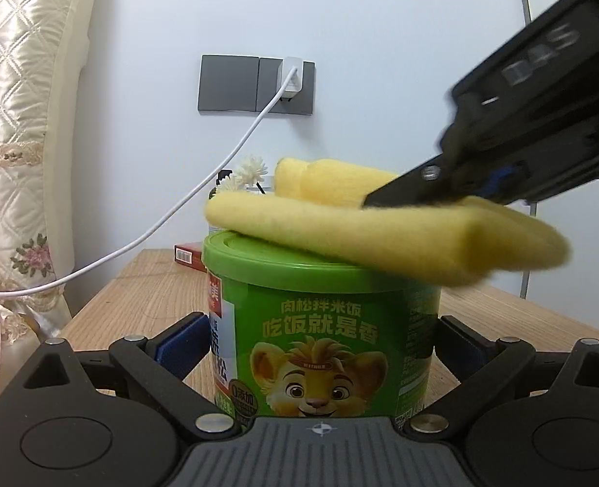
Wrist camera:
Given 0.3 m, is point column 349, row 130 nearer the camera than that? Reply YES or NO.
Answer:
NO
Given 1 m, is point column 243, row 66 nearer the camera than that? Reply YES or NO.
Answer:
YES
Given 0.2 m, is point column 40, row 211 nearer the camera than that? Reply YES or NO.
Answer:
NO
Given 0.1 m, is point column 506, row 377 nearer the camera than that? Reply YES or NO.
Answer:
YES
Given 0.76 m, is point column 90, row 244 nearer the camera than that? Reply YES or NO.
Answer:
YES
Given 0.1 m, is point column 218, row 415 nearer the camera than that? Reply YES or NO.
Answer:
YES
